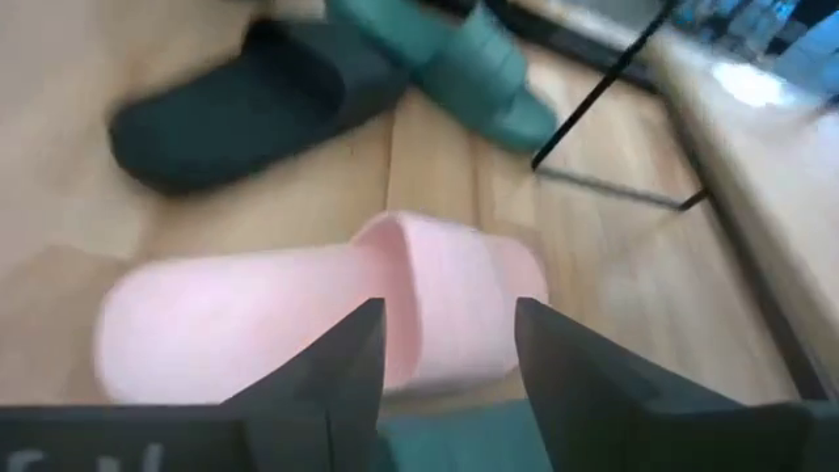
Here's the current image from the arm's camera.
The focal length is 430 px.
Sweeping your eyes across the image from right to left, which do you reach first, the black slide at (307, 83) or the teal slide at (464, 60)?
the teal slide
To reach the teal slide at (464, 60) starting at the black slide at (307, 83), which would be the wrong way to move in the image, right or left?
left
